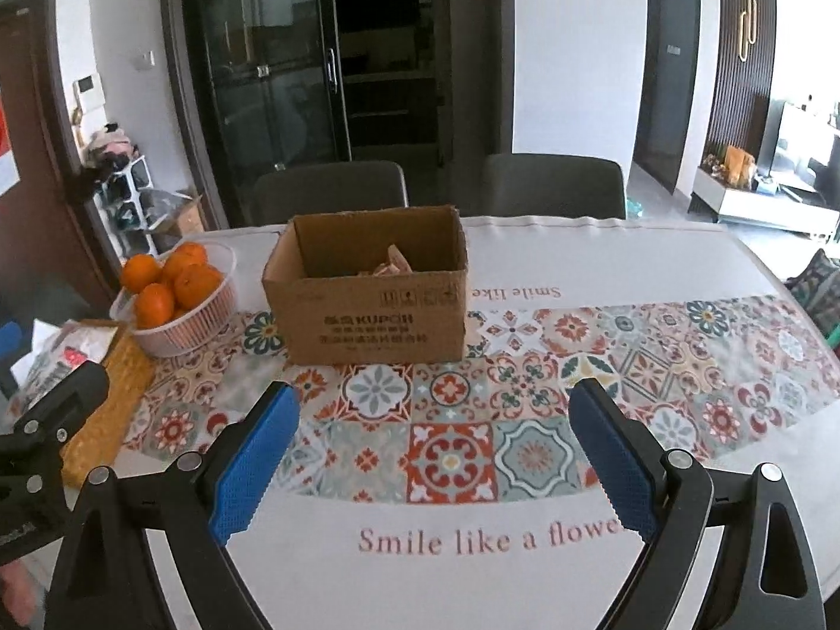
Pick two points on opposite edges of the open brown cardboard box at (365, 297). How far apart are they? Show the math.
Actual size ≈ 20.8 cm
Edge pixels: (363, 210), (367, 364)
Size in pixels = sqrt((367 - 363)^2 + (364 - 210)^2) = 154 px
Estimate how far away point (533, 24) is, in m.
1.138
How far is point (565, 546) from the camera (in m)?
0.272
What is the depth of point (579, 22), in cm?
111.1
